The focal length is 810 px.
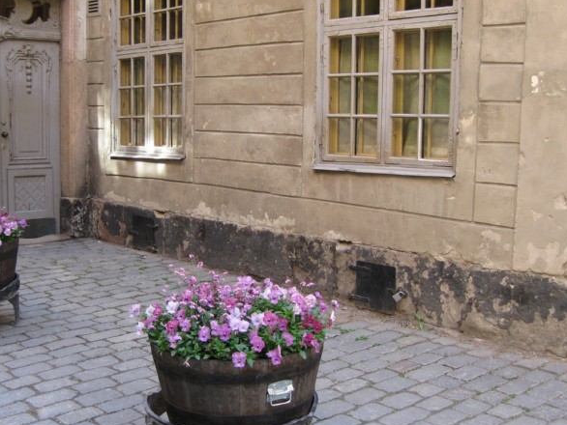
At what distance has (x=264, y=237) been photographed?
330 inches

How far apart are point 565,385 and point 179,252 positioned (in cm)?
528

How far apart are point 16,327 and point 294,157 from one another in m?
3.09

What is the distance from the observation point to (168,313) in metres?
3.90

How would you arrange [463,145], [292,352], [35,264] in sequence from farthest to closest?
[35,264], [463,145], [292,352]

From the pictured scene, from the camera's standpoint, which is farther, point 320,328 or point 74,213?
point 74,213

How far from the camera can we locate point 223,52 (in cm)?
889

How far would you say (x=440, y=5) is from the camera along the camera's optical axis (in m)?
6.76

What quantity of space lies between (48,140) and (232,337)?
819 centimetres

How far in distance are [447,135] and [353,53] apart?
129 centimetres

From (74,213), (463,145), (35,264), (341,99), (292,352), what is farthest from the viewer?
(74,213)

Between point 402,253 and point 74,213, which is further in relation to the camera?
point 74,213

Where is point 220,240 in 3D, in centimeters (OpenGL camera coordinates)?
(-70, -32, -897)

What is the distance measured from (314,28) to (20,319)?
149 inches

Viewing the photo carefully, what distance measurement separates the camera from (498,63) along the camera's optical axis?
6.24 m

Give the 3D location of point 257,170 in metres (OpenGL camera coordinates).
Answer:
(-0.27, 0.44, -8.50)

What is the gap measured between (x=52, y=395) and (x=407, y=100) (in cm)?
385

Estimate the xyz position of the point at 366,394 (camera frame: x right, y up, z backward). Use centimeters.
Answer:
(53, -118, -524)

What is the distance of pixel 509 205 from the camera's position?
20.4 ft

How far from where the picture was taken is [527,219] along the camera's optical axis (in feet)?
20.1

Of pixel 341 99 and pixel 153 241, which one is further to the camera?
pixel 153 241

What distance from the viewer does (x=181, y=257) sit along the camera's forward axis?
9582 millimetres

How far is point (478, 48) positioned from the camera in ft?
20.9
